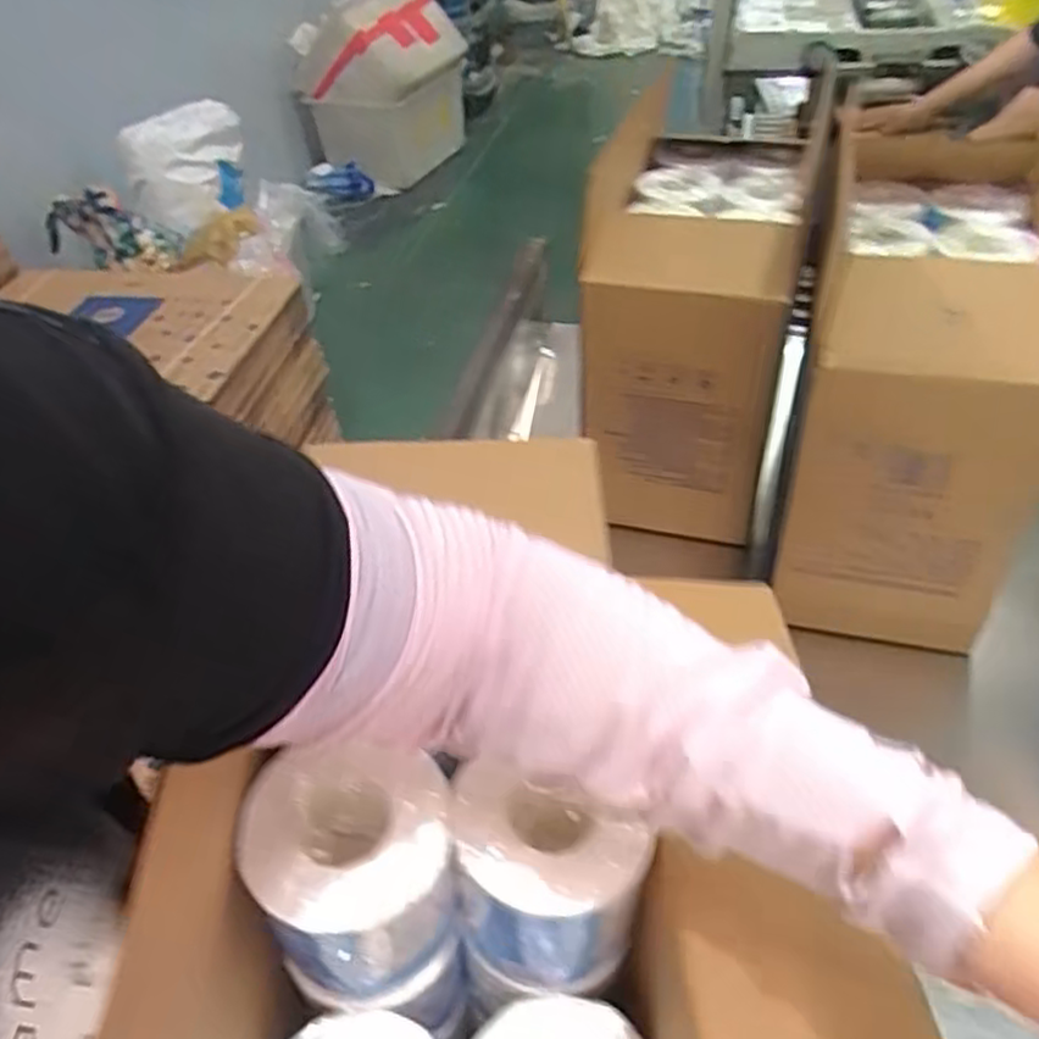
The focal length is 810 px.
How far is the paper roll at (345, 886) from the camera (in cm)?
42.5
